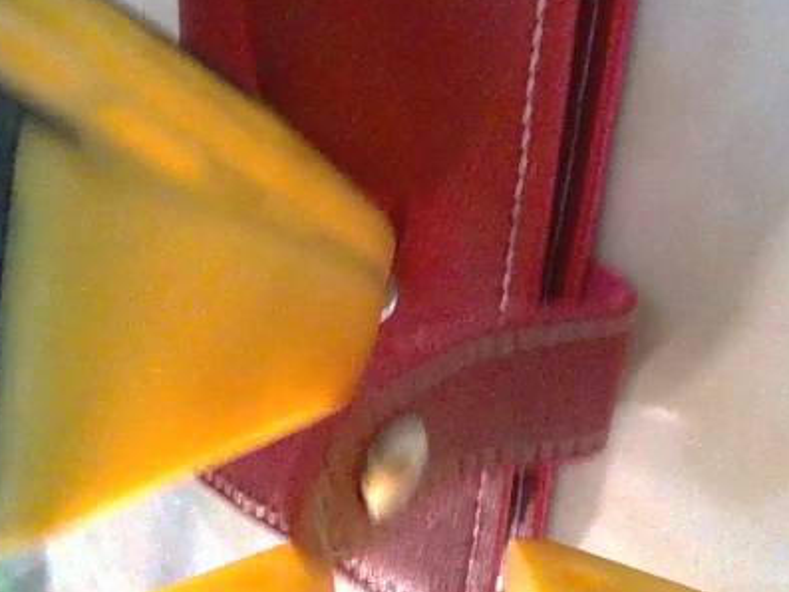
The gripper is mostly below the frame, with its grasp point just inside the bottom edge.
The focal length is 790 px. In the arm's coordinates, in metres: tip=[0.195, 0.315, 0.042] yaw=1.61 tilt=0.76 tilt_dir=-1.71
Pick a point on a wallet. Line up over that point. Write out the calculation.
Wallet: at (436, 36)
Spot straight below the gripper: (532, 495)
Gap right in the picture: about -0.014 m
Gap up in the picture: about 0.062 m
Picture right, in the arm's axes = (cos(yaw), sin(yaw)) = (cos(1.61), sin(1.61)) = (-0.039, 0.999)
Picture up, in the arm's axes = (-sin(yaw), cos(yaw)) = (-0.999, -0.039)
Move = gap right * picture right + gap up * picture up = -0.014 * (-0.039, 0.999) + 0.062 * (-0.999, -0.039) = (-0.061, -0.016) m
Goal = tip + move = (0.195, 0.315) + (-0.061, -0.016) = (0.134, 0.299) m
Distance to move = sqrt((-0.061)^2 + (-0.016)^2) = 0.063 m
Lined up to begin with (within 0.02 m)? 0.063 >= 0.02, so no
